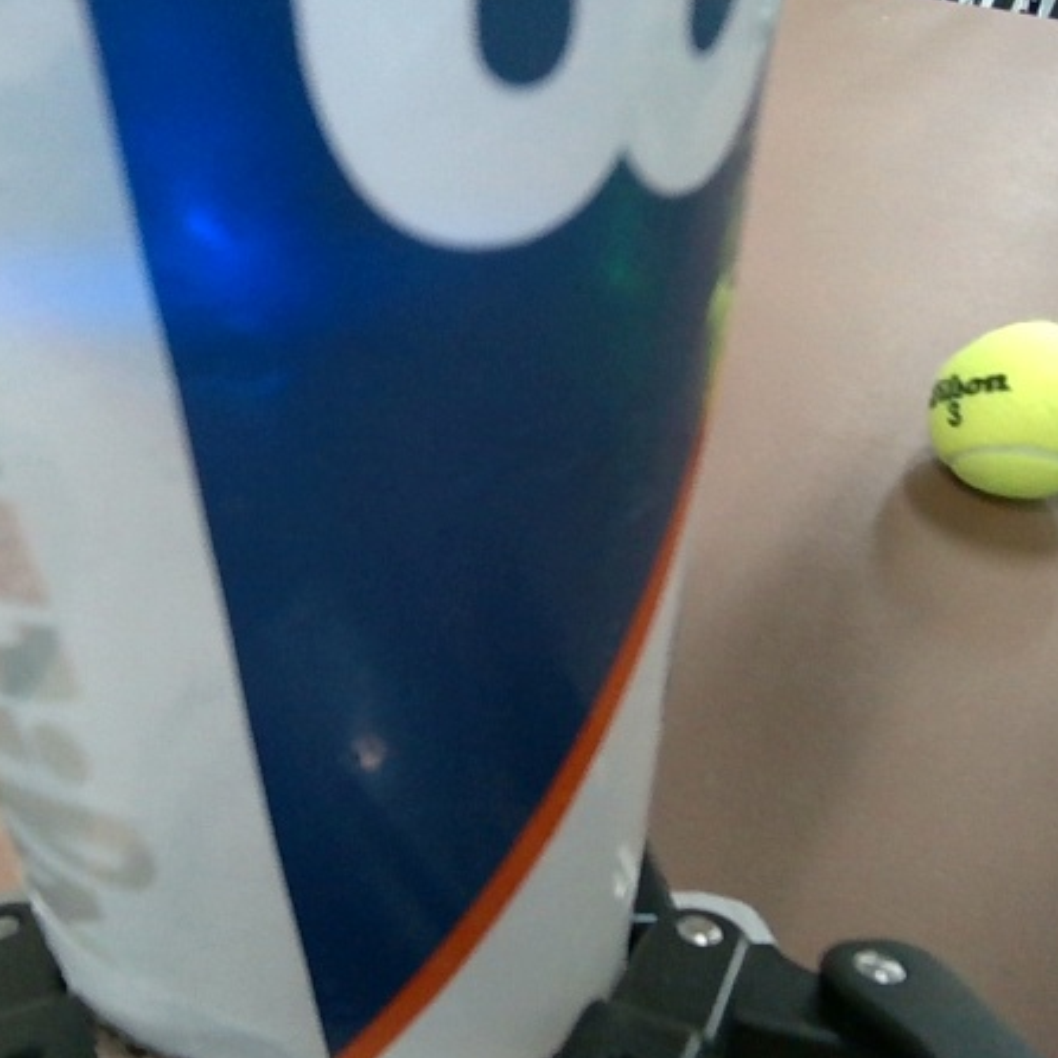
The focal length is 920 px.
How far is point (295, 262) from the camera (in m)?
0.06
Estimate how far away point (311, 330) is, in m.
0.07
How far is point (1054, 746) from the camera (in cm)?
28.6
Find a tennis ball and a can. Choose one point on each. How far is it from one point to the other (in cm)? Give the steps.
Tennis ball: at (1033, 399), depth: about 33.3 cm
Can: at (226, 309), depth: about 6.5 cm
Gap across the image: about 23.1 cm
Depth gap = 33.3 - 6.5 = 26.8 cm
Total distance = sqrt(gap across the image^2 + depth gap^2) = sqrt(23.1^2 + 26.8^2) = 35.4 cm
